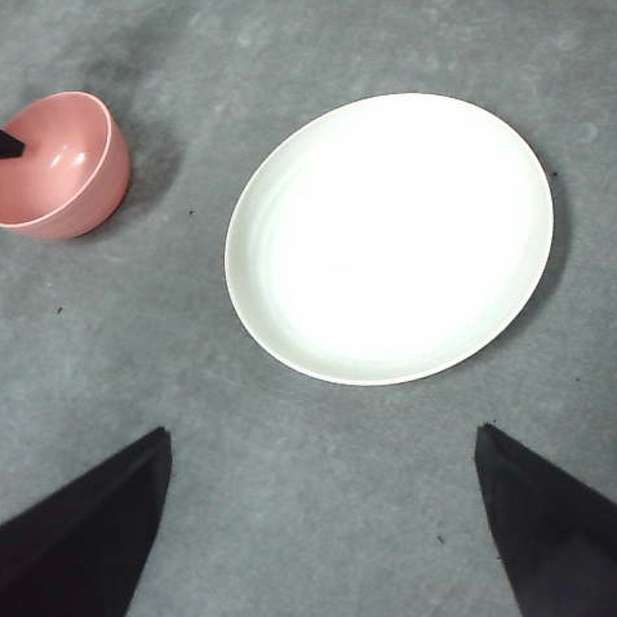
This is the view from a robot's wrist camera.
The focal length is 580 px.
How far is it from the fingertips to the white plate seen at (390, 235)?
26.5 centimeters
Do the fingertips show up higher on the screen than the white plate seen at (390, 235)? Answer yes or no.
no
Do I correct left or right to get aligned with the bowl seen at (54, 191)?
left
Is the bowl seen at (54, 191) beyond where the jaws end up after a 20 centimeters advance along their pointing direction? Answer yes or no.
yes
